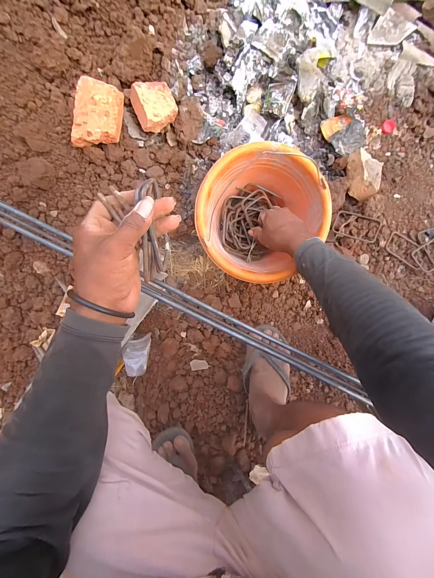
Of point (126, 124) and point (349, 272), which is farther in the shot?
point (126, 124)

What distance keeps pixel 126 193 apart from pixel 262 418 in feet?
1.399

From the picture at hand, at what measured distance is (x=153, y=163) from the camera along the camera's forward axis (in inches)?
23.00

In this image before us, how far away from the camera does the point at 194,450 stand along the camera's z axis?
601mm

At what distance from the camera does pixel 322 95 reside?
1.976 ft

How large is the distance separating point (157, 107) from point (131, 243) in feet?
1.417

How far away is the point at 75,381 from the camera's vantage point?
0.230 meters

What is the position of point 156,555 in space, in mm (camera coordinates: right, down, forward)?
(-64, 284, 267)

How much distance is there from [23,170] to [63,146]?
3.72 inches

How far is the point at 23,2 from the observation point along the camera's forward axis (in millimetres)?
450

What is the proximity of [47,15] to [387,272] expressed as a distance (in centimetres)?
88.5

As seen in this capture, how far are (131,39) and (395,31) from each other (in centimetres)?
64.8

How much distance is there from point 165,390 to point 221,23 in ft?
2.861

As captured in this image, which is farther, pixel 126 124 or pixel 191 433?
pixel 191 433

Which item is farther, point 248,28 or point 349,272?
point 248,28

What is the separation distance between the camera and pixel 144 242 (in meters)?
0.281

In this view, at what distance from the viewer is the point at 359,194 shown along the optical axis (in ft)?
1.951

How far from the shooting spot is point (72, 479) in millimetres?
238

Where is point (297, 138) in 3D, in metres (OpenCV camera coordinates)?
(0.207, -0.384, 0.639)

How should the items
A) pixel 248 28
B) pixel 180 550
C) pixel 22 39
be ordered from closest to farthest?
1. pixel 180 550
2. pixel 22 39
3. pixel 248 28

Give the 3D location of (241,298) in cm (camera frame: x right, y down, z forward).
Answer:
(5.8, 2.2, 60.6)

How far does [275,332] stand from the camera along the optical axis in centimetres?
60.0

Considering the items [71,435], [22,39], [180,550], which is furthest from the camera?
[22,39]
